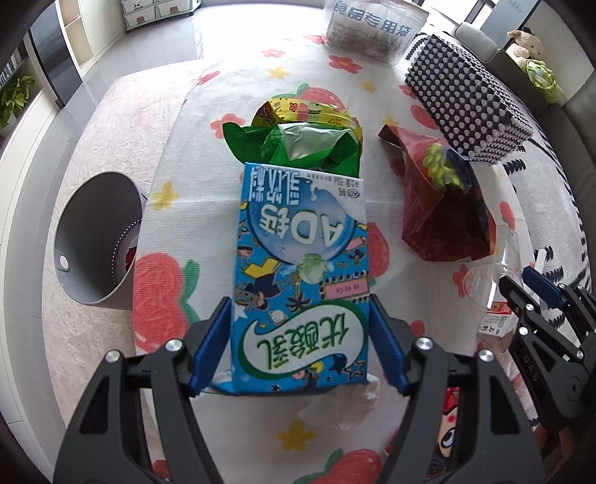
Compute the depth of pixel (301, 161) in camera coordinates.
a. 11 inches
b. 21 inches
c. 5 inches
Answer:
c
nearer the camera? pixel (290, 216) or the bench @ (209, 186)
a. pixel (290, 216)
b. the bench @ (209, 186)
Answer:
a
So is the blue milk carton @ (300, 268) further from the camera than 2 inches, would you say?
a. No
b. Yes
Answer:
b
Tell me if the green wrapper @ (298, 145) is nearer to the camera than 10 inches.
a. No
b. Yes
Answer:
b
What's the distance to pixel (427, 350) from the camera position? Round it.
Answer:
3 inches.
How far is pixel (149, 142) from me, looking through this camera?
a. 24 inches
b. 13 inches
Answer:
a
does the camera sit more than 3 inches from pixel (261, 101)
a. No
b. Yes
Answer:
b
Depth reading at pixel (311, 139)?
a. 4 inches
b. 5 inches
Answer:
b
